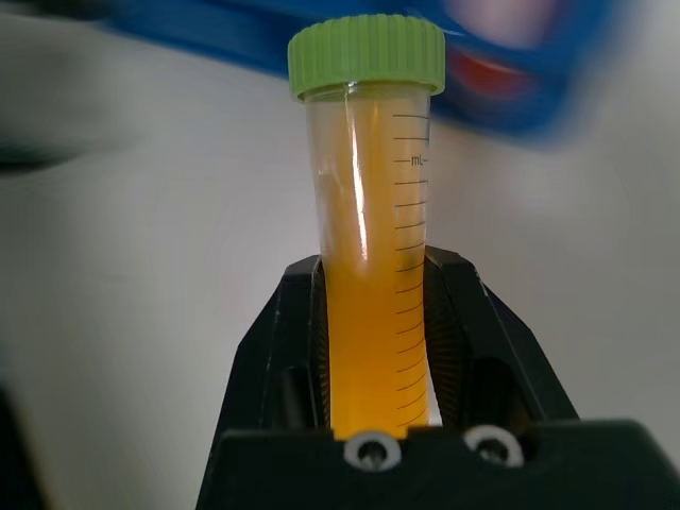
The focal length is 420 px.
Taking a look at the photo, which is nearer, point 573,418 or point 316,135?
point 573,418

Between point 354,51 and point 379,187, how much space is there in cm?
2.6

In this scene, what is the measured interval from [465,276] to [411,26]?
49mm

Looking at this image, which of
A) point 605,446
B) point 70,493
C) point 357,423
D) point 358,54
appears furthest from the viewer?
point 70,493

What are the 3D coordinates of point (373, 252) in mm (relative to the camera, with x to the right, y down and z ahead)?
(8, 0, 88)

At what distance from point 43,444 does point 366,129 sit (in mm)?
180

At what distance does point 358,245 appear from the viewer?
0.088 metres

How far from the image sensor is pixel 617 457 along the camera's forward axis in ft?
0.170

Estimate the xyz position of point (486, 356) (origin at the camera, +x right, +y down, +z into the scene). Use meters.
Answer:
(0.023, 0.016, 0.064)

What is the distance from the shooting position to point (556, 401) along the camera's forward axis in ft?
0.198

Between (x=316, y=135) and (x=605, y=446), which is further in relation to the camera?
(x=316, y=135)

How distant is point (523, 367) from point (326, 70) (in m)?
0.063

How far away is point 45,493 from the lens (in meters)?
0.160

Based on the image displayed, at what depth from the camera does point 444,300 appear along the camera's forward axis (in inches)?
3.11

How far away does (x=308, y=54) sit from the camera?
8.1 centimetres

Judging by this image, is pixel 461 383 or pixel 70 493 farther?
pixel 70 493

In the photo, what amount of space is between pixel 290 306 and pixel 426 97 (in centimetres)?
5.1

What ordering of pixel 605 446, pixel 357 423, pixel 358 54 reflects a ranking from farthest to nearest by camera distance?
pixel 357 423, pixel 358 54, pixel 605 446

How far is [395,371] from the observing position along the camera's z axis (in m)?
0.094

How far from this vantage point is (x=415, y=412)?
10.1 centimetres

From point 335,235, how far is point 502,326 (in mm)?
39

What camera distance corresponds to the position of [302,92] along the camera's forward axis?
0.286 feet

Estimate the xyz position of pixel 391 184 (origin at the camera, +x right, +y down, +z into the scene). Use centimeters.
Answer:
(1.1, -1.4, 8.6)
